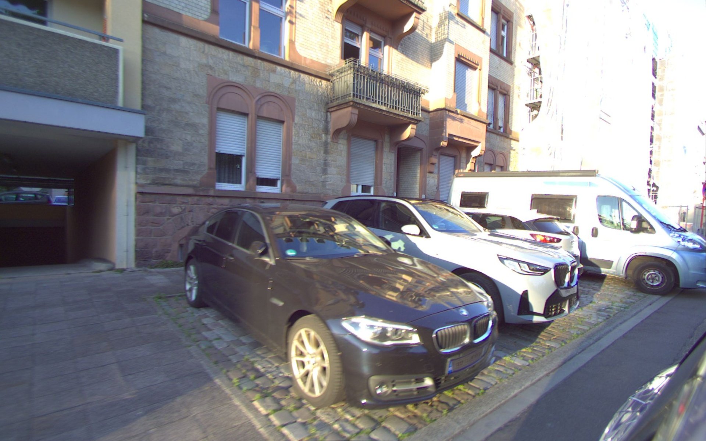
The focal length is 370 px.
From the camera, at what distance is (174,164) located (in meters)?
7.76

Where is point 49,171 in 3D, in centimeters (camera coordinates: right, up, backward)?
(-1167, 169, -1425)

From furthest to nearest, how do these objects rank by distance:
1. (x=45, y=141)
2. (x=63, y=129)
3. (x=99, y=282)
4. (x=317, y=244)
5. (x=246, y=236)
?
(x=45, y=141) → (x=63, y=129) → (x=99, y=282) → (x=317, y=244) → (x=246, y=236)

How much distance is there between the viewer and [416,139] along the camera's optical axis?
42.4ft

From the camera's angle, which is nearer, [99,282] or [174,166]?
[99,282]

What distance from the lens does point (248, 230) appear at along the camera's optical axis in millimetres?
4152

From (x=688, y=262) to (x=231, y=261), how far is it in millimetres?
8341

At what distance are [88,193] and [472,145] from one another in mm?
13781

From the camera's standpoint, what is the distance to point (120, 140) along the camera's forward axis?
23.4 feet

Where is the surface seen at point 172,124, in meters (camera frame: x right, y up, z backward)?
(-3.72, 1.87, -7.72)

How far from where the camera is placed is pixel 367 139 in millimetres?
11624

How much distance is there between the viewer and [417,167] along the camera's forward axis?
1351cm

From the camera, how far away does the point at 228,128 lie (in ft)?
28.6

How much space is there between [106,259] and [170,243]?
137 centimetres

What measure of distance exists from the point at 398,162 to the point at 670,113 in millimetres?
29748

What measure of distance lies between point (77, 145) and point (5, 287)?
10.2ft

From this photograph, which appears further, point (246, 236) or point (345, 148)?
point (345, 148)

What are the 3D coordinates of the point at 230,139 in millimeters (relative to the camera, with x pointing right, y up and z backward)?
(-2823, 1779, -8742)

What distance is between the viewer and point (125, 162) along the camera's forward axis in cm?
720

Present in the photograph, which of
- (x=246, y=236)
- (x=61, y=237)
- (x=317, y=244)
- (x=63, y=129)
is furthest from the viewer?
(x=61, y=237)

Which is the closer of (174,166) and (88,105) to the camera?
(88,105)

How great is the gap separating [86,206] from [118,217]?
5.87 m

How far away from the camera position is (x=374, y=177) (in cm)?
1187
